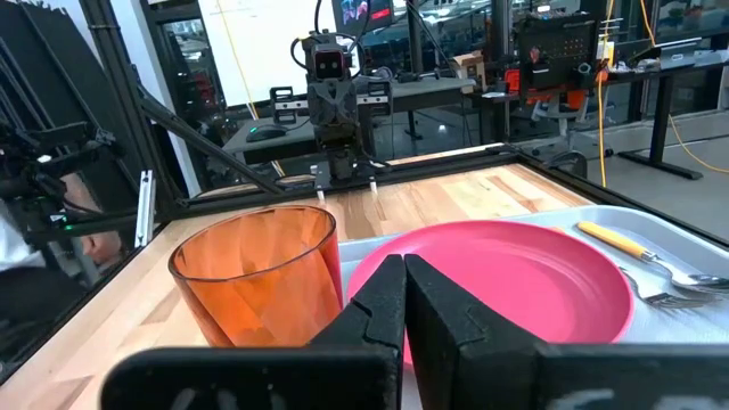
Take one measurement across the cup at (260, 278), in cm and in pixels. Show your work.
Physical size ~ 7.8 cm
Opposite edges: (178, 286), (338, 271)
Size in the image = sqrt((338 - 178)**2 + (286 - 271)**2) = 161 px
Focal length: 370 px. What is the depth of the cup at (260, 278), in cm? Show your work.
Depth = focal length * physical size / size in the image = 370 * 7.8 / 161 = 17.9 cm
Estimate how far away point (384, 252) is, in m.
0.441
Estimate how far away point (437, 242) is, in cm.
46.8
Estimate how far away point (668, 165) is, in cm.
268.2
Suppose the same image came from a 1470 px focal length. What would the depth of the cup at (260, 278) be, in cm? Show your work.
Depth = focal length * physical size / size in the image = 1470 * 7.8 / 161 = 71.2 cm
